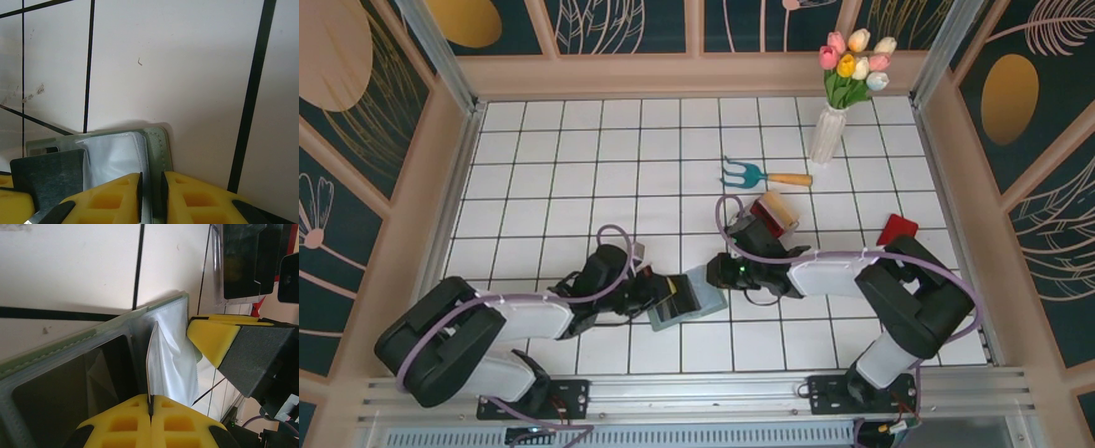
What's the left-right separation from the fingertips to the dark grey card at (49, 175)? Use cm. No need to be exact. left: 7 cm
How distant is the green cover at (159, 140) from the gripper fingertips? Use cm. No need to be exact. approx. 2 cm
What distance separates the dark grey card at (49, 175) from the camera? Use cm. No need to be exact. approx. 12 cm
